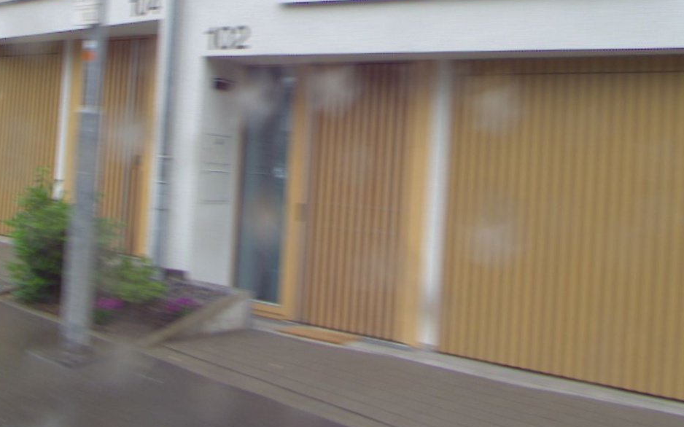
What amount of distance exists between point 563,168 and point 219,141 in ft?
9.26

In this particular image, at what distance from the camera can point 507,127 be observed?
5.57m

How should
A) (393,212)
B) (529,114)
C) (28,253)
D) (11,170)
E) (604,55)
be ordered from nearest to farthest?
1. (604,55)
2. (529,114)
3. (393,212)
4. (28,253)
5. (11,170)

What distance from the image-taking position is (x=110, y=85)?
766cm

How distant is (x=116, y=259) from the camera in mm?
4360

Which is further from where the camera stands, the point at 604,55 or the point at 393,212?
the point at 393,212

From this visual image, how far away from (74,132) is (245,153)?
108 inches

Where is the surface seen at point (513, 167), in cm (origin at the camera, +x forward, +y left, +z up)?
(557, -129, 34)

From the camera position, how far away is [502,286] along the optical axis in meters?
5.62

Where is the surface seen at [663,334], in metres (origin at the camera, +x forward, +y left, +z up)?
(5.08, -2.16, -0.78)

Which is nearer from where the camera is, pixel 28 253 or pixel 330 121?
pixel 330 121

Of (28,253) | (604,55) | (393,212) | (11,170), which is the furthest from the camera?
(11,170)

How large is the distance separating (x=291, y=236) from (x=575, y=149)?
294 centimetres

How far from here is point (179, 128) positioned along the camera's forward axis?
284 inches

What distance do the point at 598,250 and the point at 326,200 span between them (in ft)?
7.46

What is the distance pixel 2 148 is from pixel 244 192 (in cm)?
398

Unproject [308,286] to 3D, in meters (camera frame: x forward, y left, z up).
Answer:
(6.99, 0.33, -0.67)

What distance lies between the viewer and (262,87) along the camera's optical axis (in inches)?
254

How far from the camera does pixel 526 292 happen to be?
5.53 m

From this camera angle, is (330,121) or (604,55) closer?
(604,55)

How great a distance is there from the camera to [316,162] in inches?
252

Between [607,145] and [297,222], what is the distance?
123 inches

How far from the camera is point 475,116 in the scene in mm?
5708
